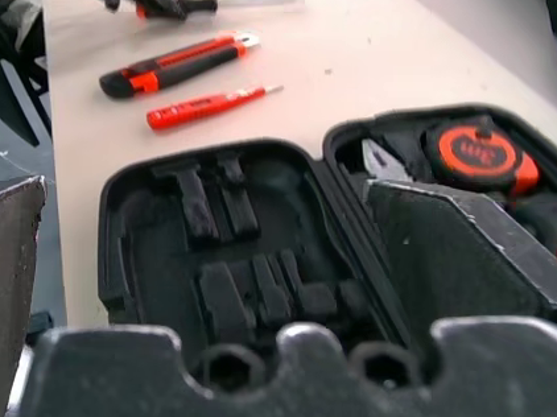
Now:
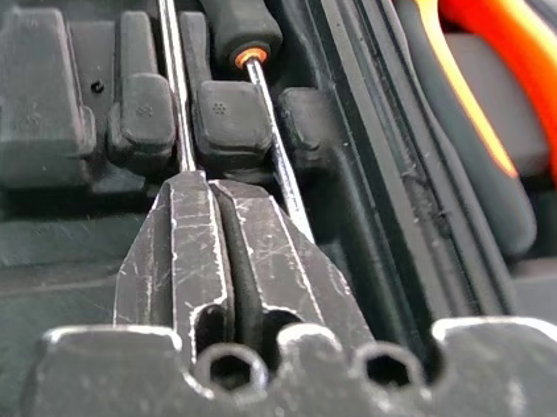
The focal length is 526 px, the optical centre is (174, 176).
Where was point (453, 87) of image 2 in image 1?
hidden
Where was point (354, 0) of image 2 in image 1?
[364, 231]
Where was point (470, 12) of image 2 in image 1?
hidden
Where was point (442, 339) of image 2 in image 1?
on the gripper
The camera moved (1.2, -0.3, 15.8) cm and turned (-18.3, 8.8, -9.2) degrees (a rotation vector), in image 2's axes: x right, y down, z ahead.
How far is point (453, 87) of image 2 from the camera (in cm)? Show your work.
Match in image 1: hidden, so can't triangulate
Depth by eye ≈ 13.3 cm
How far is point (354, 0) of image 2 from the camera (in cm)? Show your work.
Match in image 1: (364, 231)
Lens distortion: small
Without the rotation = (364, 231) rotated by (18.3, -8.8, 9.2) degrees = (281, 85)
Disparity in y = 85 − 0 = 85 px
Pixels from centre = 85 − 176 = -91 px
Depth = (focal length × move down − pixels from centre × move ahead) ÷ disparity = (526 × (-0.3) − (-91) × 15.8) ÷ 85 = (-157.8 − (-1437.8)) ÷ 85 = 1280 ÷ 85 = 15.1 cm
